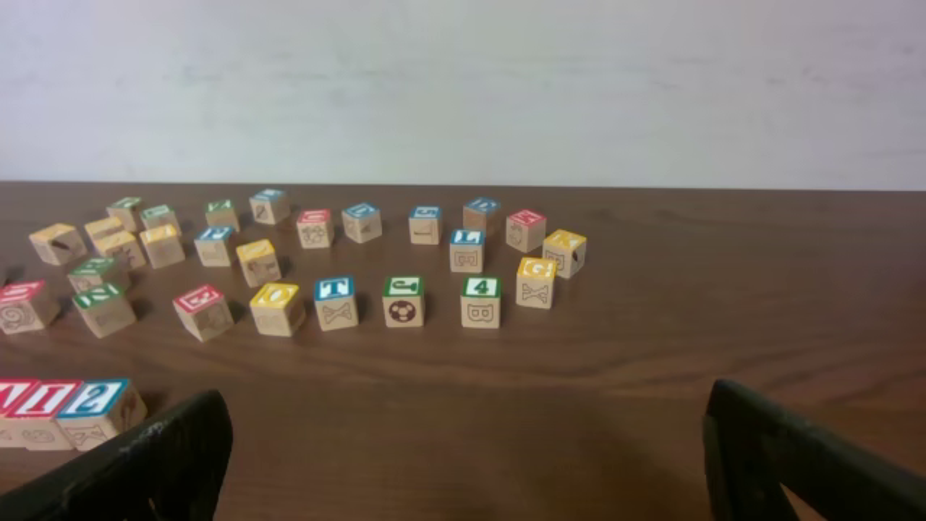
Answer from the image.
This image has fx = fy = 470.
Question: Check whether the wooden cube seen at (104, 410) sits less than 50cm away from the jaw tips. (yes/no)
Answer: yes

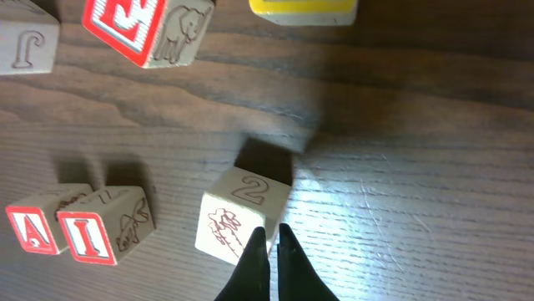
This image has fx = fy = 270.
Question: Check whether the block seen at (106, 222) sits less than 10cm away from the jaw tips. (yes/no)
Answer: yes

